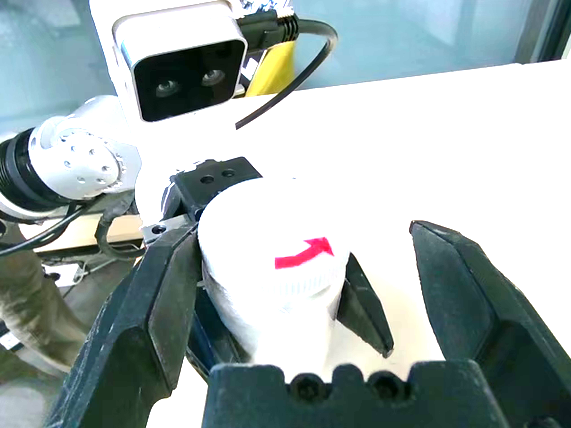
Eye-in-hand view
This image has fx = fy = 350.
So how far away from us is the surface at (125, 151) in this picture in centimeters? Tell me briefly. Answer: 21.2cm, roughly.
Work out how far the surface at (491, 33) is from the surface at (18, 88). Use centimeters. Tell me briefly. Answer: Estimated: 161.3cm.
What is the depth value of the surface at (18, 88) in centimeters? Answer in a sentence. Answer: The depth is 114.8cm.
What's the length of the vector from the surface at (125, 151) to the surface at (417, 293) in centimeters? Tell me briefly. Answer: Close to 24.9cm.
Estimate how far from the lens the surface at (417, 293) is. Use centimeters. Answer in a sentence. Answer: That's 29.9cm.
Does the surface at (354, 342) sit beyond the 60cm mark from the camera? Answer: No
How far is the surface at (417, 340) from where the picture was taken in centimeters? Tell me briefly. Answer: Looks like 26.6cm.
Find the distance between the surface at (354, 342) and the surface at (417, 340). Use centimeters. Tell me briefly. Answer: Roughly 4.7cm.
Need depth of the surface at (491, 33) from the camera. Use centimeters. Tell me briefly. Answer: Depth: 121.7cm.
